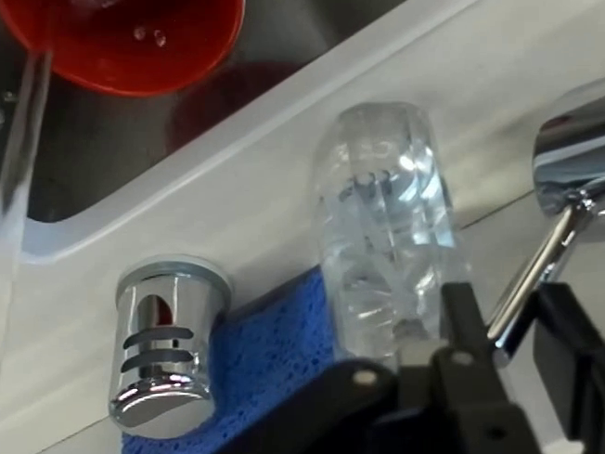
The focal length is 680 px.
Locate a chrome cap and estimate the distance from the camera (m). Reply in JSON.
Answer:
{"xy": [165, 339], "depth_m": 0.252}

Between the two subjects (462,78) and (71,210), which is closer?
(462,78)

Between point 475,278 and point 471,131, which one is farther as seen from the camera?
point 475,278

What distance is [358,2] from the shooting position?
10.04 inches

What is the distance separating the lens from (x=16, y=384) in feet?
1.06

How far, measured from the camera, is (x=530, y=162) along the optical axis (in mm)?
250

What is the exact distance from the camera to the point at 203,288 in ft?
0.89

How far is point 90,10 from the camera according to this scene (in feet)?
0.97

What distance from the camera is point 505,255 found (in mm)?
256

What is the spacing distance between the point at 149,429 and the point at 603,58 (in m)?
0.21

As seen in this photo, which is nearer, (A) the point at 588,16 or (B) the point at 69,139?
(A) the point at 588,16

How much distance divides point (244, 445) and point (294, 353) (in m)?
0.16

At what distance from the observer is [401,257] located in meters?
0.20

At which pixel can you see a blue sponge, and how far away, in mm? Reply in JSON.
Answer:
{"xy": [262, 358], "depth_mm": 267}

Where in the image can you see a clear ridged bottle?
[392, 219]

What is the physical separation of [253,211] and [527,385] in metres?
0.12

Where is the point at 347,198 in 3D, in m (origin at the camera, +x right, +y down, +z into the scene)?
(0.015, -0.009, 0.216)

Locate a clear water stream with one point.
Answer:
(6, 200)

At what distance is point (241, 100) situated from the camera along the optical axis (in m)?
0.26

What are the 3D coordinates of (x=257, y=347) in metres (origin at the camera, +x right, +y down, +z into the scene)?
(-0.017, 0.048, 0.273)

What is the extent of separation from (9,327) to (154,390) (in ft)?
0.28
